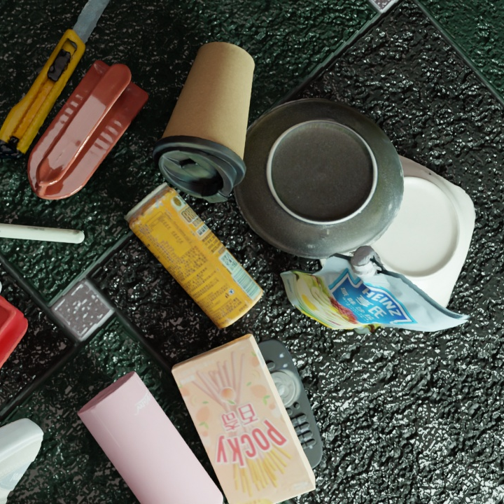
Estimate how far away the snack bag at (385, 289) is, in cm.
58.6
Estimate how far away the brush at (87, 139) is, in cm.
61.4
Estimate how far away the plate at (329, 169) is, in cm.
66.2
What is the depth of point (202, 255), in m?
0.598
